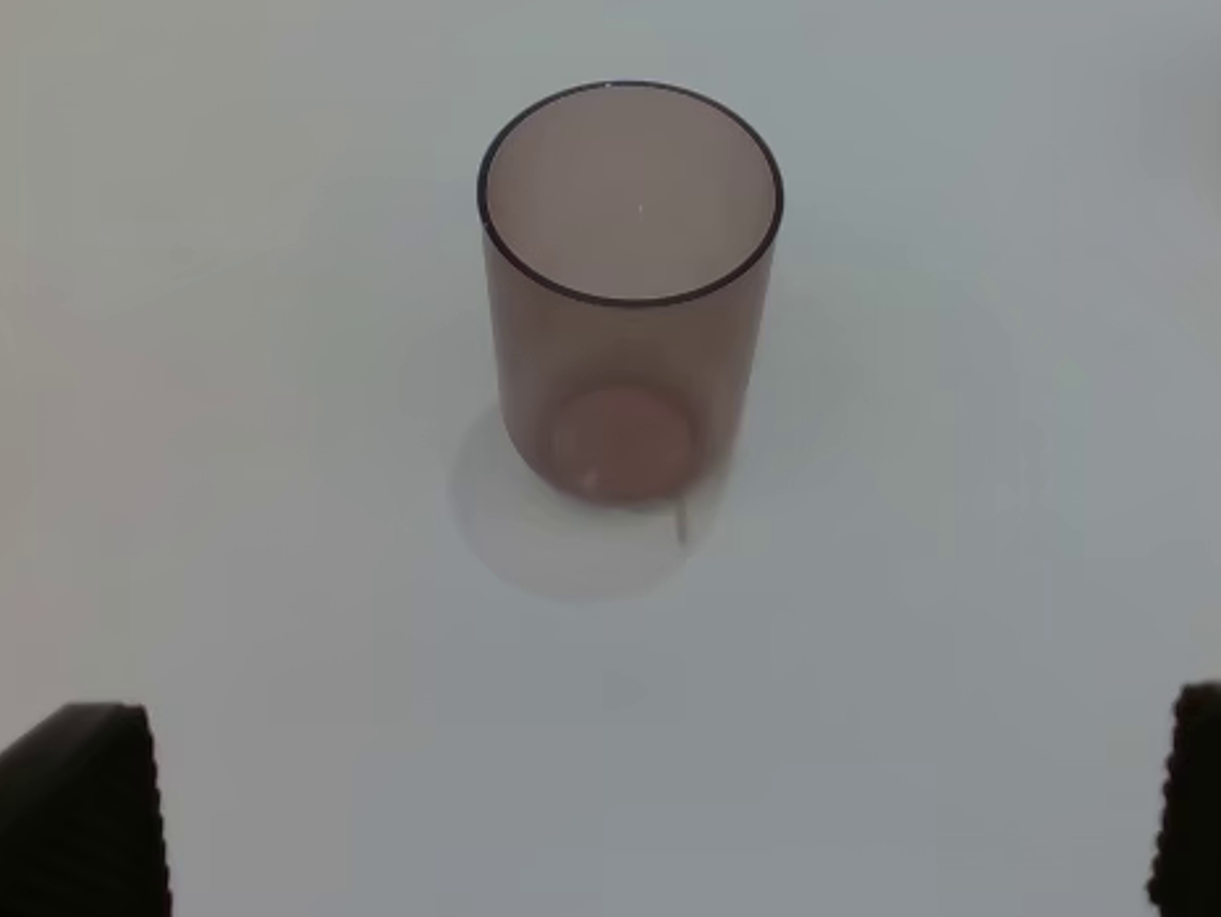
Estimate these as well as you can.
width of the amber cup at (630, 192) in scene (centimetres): 6
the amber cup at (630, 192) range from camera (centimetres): 37
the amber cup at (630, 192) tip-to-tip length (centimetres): 10
